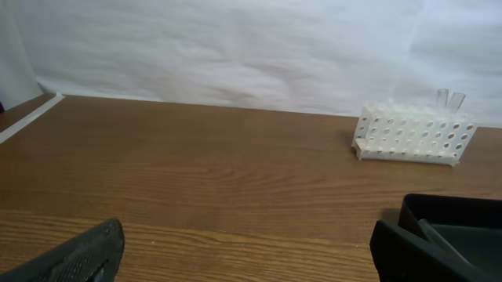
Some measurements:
Question: In which direction and by how much should the end effector translate sideways to align with the white perforated plastic rack at (410, 133) (mm)? Reply in plain English.
Answer: Just about 264 mm to the right.

Question: After a 700 mm push forward along its pointing axis, is the end effector still shy of the white perforated plastic rack at (410, 133)? (Y/N)
Answer: N

